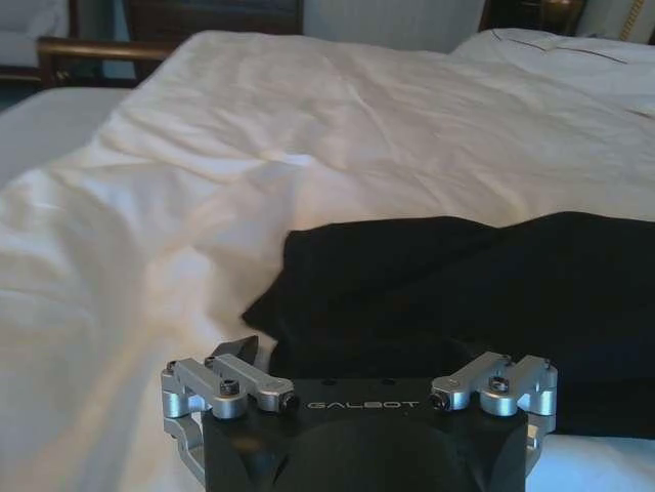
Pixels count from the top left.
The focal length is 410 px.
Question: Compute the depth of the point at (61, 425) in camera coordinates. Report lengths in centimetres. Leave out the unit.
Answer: 18.7

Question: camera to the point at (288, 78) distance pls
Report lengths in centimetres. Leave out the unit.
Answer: 82.3

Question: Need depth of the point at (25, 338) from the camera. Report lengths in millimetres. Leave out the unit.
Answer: 213

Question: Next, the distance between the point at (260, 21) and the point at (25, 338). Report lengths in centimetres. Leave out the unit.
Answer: 300.5

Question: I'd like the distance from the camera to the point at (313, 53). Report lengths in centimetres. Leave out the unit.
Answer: 107.0

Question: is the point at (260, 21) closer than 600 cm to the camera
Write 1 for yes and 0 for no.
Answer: 1

